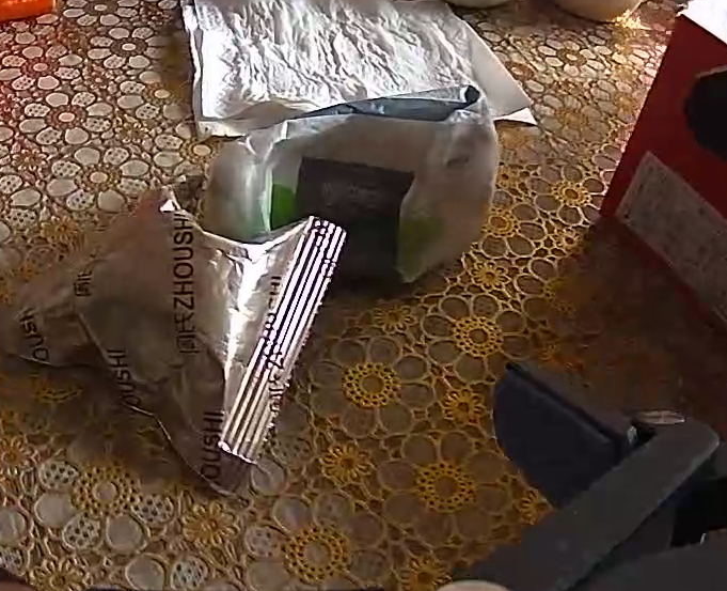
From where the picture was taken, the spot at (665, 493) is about 8.0 cm away.
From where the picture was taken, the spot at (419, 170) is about 28.7 cm away.
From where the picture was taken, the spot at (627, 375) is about 30.0 cm away.
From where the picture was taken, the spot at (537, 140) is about 39.2 cm away.
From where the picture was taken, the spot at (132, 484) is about 23.5 cm away.
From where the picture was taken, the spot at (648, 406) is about 29.1 cm away.
